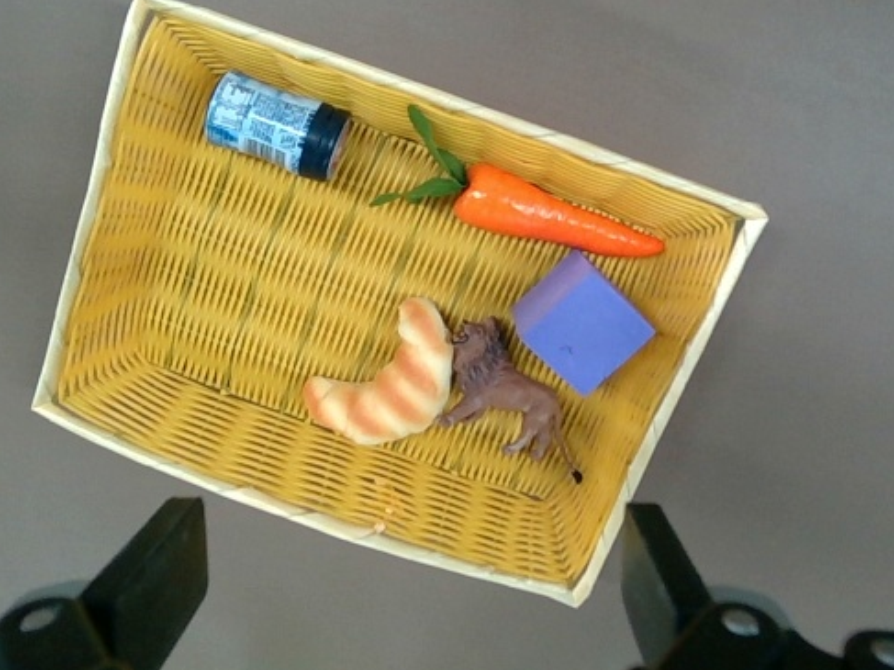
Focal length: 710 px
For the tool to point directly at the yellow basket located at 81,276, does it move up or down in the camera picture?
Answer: up
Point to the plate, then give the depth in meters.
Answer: I don't see any plate in this image.
